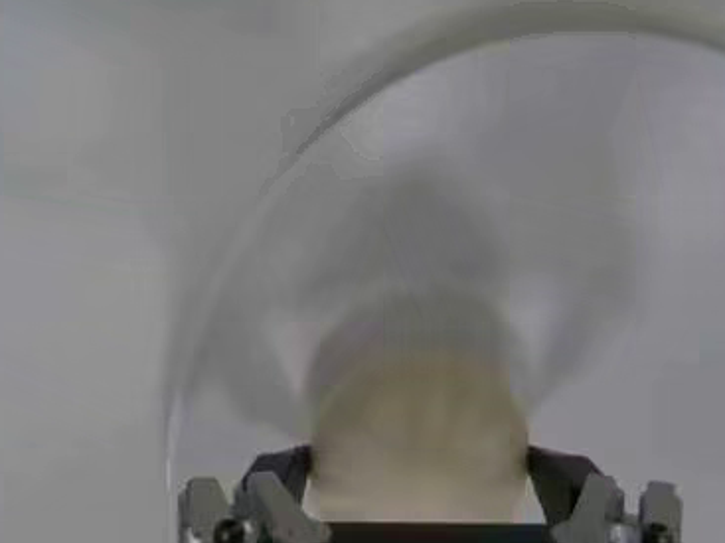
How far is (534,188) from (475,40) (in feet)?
0.212

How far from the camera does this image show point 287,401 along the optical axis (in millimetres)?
233

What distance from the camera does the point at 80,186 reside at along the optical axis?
0.807 feet

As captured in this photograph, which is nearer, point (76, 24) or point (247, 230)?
point (247, 230)

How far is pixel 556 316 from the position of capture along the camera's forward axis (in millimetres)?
250

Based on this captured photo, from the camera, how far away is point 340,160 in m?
0.228

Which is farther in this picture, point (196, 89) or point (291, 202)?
point (196, 89)

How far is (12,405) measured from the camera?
239 mm

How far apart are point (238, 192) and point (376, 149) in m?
0.057

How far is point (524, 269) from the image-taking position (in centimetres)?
24.9

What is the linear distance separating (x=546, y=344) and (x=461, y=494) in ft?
0.220

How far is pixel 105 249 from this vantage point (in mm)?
245

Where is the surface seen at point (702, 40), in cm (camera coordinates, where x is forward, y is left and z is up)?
(26.5, -14.0, 9.5)

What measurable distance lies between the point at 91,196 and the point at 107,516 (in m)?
0.119

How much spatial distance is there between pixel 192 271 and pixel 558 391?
148 mm

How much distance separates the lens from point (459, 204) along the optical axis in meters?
0.243

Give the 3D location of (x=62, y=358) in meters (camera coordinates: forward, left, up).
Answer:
(0.241, 0.111, -0.032)

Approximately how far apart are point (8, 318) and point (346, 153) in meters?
0.138

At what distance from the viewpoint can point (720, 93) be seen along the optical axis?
240 millimetres

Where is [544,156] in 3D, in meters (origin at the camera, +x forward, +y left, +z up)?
(0.244, -0.069, 0.043)
